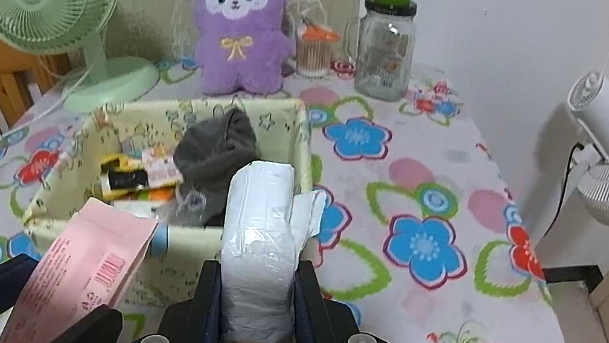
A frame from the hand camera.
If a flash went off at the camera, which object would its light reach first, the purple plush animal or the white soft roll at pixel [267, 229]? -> the white soft roll
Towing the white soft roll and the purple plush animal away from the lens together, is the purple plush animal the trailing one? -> no
